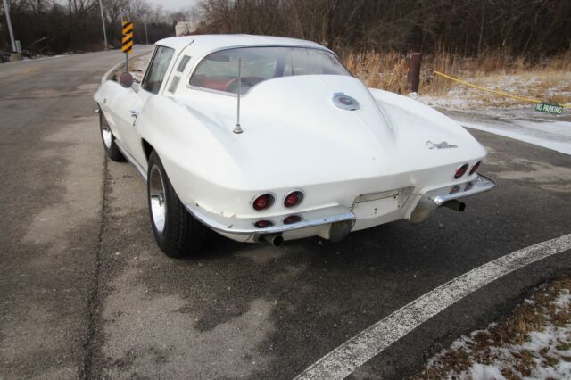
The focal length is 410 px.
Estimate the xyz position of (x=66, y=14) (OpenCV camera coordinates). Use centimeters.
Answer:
(-2380, -1905, 4478)

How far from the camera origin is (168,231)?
2.73 m

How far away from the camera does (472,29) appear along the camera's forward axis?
1739cm

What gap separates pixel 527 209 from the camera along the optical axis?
13.0ft

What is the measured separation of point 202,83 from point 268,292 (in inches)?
66.4

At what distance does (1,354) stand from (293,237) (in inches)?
62.3

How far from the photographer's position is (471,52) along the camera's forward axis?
58.0 feet

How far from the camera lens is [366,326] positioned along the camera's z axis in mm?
2316

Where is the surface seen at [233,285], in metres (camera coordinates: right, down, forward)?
(-0.34, 0.62, 2.68)

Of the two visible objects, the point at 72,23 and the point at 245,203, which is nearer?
the point at 245,203

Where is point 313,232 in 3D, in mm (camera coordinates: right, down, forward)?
(161, 242, 2357)

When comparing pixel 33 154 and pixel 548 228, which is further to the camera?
pixel 33 154

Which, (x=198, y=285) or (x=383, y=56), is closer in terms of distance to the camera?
(x=198, y=285)

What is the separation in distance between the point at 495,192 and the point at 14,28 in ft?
128

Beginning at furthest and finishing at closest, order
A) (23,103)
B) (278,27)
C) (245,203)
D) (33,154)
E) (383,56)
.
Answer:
(278,27)
(383,56)
(23,103)
(33,154)
(245,203)

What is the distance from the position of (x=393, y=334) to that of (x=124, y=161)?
3981 millimetres

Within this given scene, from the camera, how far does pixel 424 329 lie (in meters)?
2.27

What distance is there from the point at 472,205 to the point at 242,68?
8.39ft

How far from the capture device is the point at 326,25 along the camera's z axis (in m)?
15.5

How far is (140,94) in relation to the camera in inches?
151

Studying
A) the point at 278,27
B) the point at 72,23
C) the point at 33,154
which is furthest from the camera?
the point at 72,23

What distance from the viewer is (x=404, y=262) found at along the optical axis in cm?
301

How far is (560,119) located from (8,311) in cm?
982
